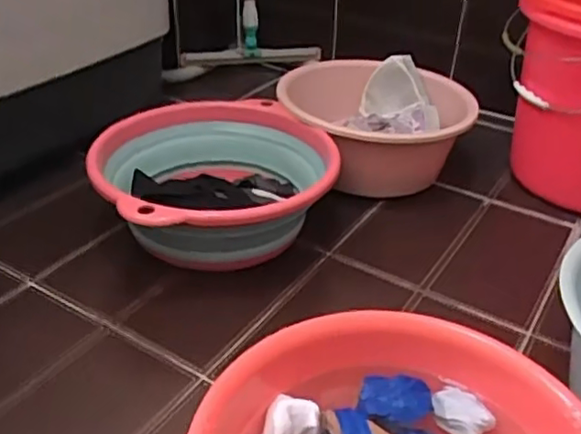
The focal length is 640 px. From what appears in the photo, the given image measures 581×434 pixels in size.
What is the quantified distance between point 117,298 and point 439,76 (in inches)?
28.64

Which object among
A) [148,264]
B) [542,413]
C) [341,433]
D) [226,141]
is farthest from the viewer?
[226,141]

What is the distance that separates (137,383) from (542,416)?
44.8 centimetres

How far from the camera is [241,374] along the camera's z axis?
0.61 meters

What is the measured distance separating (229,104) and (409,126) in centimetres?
32.9

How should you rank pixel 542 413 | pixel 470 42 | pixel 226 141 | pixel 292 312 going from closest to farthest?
pixel 542 413 < pixel 292 312 < pixel 226 141 < pixel 470 42

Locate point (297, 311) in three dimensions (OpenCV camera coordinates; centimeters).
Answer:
(0.9, 12.9, 86.8)

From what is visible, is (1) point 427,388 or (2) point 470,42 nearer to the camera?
(1) point 427,388

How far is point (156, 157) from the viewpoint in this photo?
1.05 meters

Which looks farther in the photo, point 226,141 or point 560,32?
point 226,141

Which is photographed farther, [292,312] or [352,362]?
[292,312]

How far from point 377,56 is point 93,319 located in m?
0.76

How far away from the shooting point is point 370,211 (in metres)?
1.07

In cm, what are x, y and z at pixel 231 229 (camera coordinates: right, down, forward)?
(-7.6, 1.6, 82.5)

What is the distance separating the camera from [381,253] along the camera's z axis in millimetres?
985

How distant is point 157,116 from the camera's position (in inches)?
40.55

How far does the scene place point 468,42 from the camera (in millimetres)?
1202

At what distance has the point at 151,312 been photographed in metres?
0.87

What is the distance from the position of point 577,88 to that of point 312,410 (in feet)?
2.04

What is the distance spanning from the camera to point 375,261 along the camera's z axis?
97.6 cm

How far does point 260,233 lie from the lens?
2.770 ft

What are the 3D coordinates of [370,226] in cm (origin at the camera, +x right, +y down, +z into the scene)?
(12.8, 1.5, 101.8)

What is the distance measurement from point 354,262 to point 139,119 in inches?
15.95
